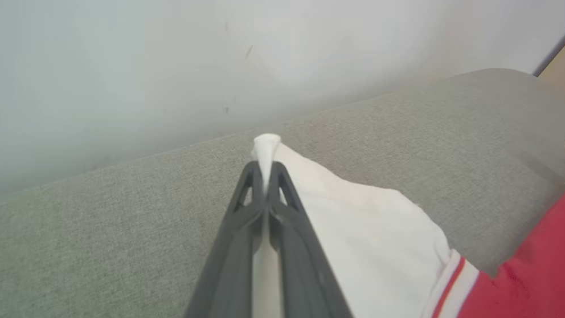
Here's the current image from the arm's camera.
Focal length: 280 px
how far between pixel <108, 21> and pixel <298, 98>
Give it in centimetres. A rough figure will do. 30
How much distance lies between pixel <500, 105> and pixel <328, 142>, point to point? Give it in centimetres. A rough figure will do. 28
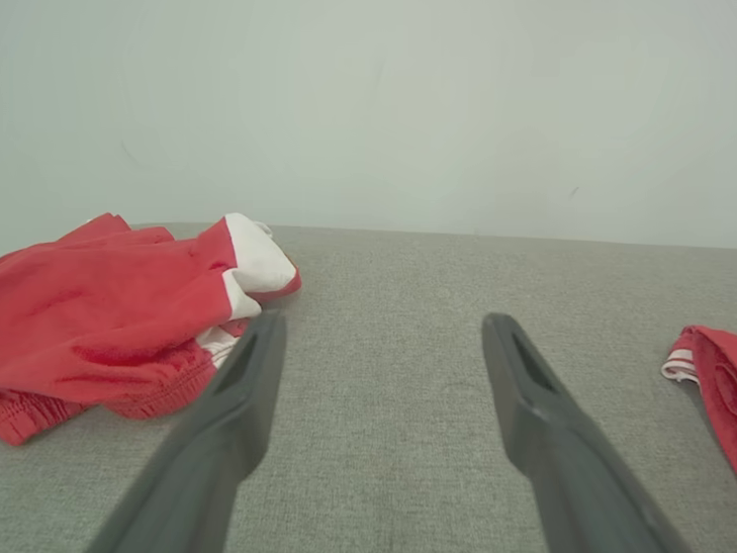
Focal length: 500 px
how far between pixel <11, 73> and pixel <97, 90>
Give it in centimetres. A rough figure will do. 11
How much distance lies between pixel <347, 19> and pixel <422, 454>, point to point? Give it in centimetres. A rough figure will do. 51
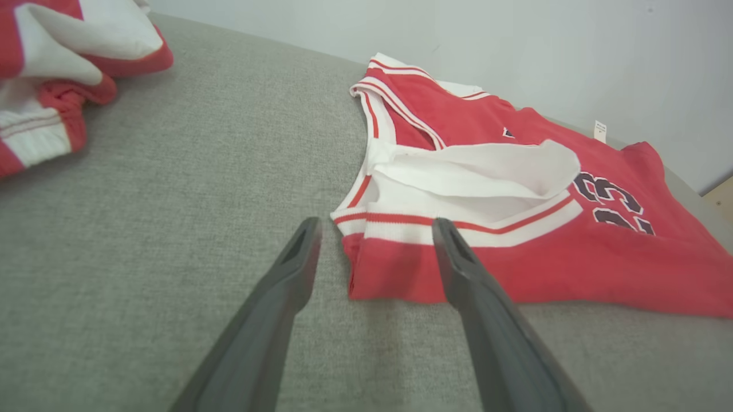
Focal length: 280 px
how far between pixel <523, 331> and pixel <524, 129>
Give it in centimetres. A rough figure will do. 29
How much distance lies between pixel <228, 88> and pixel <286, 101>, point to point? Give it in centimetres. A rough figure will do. 4
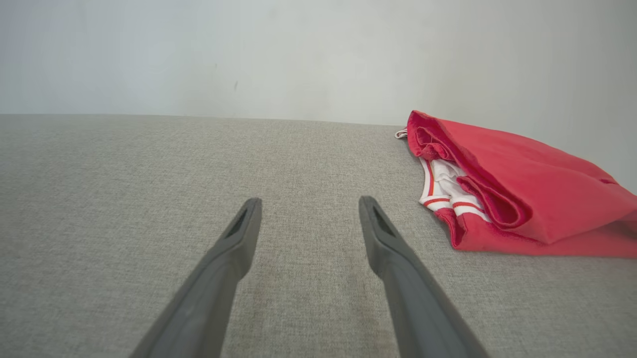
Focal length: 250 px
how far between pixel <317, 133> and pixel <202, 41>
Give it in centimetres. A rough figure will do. 33
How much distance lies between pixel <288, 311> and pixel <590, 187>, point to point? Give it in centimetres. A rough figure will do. 24
